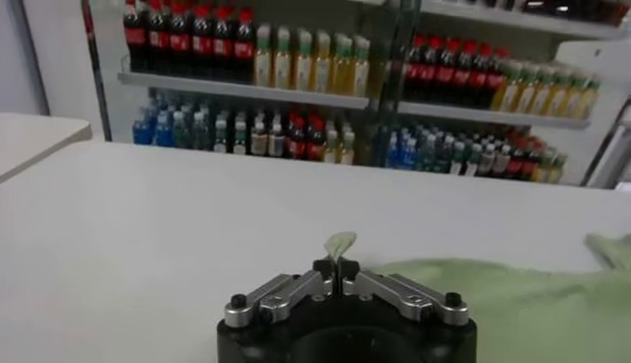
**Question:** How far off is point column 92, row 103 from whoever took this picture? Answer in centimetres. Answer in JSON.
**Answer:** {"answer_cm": 170.6}

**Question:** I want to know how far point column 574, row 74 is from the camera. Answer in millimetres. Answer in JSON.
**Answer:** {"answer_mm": 1264}

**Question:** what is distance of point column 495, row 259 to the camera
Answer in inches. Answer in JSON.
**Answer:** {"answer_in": 13.3}

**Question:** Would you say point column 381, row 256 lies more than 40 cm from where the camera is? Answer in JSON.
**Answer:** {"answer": false}

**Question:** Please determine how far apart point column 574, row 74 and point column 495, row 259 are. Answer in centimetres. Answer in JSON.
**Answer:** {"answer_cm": 134.1}

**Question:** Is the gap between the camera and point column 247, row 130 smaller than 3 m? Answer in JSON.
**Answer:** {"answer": true}

